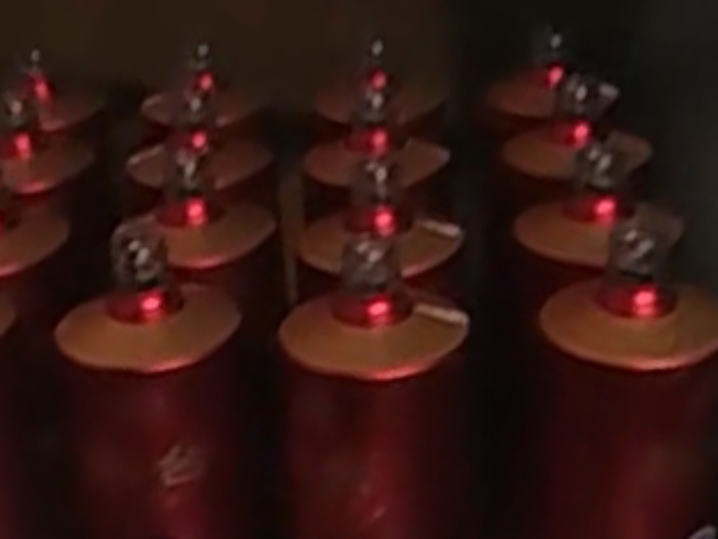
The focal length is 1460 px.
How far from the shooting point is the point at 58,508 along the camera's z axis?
66.9cm

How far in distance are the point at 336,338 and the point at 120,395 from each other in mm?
95

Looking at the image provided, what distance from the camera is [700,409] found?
23.21 inches

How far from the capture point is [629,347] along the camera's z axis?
0.602m

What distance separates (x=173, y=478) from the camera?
0.626 m

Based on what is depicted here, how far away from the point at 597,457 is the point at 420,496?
0.312 ft

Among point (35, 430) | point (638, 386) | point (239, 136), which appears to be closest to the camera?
point (638, 386)

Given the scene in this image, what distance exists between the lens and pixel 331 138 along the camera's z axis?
2.808ft

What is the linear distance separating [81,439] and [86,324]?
5.1 cm

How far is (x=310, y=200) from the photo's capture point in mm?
825

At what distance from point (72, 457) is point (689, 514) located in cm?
27.2

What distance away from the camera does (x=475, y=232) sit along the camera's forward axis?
75.9cm

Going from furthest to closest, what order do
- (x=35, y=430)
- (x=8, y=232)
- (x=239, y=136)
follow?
(x=239, y=136)
(x=8, y=232)
(x=35, y=430)

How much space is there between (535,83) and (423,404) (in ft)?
1.090

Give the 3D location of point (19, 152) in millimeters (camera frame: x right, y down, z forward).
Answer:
(-199, -68, 855)

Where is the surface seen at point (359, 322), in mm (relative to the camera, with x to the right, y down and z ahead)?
(0, 22, 617)

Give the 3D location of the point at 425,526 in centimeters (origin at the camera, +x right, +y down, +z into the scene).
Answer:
(3.2, 12.3, 69.3)

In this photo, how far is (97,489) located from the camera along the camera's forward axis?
64.7cm

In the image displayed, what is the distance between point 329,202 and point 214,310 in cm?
17.7

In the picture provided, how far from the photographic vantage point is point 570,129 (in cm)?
81.8

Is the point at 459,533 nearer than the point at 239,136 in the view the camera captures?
Yes

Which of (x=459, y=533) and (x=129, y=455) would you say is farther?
(x=459, y=533)

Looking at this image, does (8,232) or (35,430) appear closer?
(35,430)
